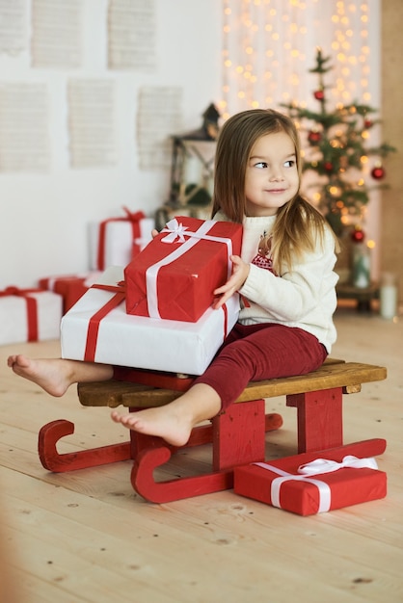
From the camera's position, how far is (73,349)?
206 cm

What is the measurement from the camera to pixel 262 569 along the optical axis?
158 centimetres

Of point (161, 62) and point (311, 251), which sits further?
point (161, 62)

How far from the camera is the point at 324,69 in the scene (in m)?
4.20

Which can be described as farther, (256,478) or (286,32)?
(286,32)

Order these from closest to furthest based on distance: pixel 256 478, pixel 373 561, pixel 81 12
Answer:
pixel 373 561
pixel 256 478
pixel 81 12

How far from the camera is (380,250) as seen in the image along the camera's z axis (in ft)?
16.0

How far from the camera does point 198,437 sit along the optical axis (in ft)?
7.73

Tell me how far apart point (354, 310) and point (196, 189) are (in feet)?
3.13

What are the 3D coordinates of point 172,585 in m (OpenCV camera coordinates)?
(-0.05, 0.45, 1.53)

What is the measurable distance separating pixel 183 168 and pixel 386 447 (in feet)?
7.87

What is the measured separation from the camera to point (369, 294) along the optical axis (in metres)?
4.43

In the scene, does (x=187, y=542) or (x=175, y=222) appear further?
(x=175, y=222)

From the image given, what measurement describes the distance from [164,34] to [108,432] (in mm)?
2565

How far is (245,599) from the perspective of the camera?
147 centimetres

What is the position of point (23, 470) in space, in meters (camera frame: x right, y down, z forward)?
(-0.40, 0.38, 2.16)

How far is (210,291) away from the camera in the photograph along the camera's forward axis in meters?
2.04

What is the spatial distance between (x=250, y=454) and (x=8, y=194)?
7.77 ft

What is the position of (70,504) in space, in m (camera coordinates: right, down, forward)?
(-0.26, 0.41, 1.92)

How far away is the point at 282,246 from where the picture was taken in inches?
85.4

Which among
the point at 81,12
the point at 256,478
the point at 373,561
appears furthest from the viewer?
the point at 81,12

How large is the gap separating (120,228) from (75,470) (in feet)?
7.12

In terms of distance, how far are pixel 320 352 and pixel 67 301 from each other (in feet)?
6.59
